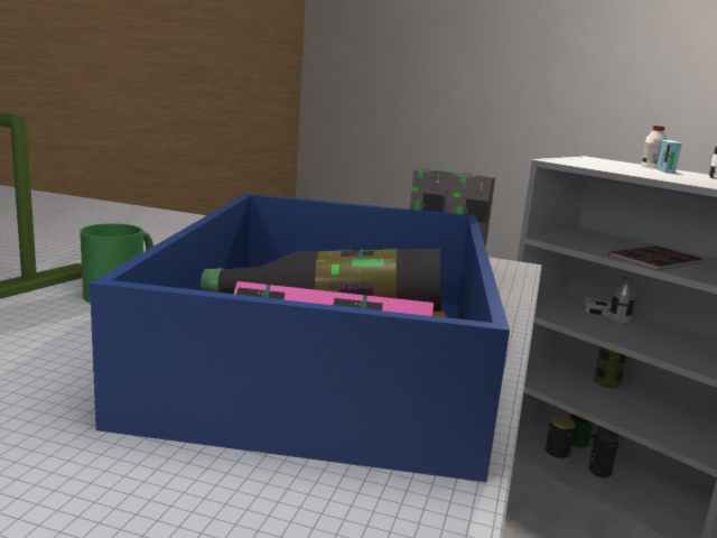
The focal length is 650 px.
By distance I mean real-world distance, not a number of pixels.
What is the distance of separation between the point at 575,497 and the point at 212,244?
151.7 cm

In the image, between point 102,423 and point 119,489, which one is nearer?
point 119,489

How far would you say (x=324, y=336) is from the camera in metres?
0.461

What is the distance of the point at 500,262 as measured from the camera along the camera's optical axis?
1080mm

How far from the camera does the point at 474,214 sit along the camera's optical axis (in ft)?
2.718

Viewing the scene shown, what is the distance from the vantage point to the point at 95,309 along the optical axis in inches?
18.75

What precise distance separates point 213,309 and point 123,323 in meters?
0.070

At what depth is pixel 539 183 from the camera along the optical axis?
184.1 centimetres

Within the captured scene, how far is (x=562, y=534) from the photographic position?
1.675 metres

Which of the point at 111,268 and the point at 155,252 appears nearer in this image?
the point at 155,252

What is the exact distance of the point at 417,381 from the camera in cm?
46.3

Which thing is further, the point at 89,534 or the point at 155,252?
the point at 155,252

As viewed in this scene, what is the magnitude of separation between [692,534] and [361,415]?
1.597m

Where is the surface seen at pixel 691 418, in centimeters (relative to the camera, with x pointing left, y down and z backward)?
(-93.3, 41.9, -182.8)

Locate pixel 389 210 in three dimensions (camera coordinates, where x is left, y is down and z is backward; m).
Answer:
(-0.039, -0.074, -0.826)

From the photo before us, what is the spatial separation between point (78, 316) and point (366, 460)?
1.327 ft

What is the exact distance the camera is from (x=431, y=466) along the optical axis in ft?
1.574
